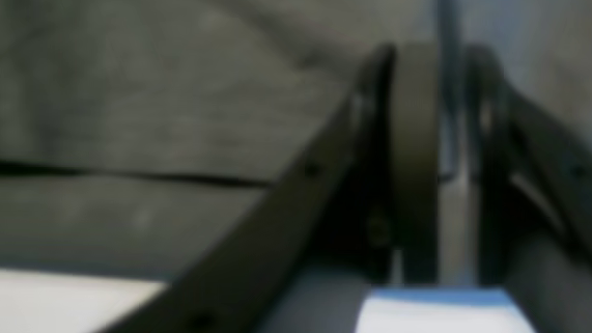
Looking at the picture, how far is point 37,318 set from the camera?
160 millimetres

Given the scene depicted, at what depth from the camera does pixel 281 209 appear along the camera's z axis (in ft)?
0.258

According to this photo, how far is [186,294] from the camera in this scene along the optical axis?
0.218ft

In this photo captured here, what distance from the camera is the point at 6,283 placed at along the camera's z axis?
0.163 metres

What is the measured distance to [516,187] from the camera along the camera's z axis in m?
0.081

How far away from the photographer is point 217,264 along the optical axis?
0.071 metres

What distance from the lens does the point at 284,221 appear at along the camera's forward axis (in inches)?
2.99

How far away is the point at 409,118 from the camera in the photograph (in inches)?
3.54

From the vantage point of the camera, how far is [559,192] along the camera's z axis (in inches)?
2.80

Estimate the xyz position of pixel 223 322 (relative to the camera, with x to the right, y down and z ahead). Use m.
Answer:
(-0.007, 0.015, 0.062)
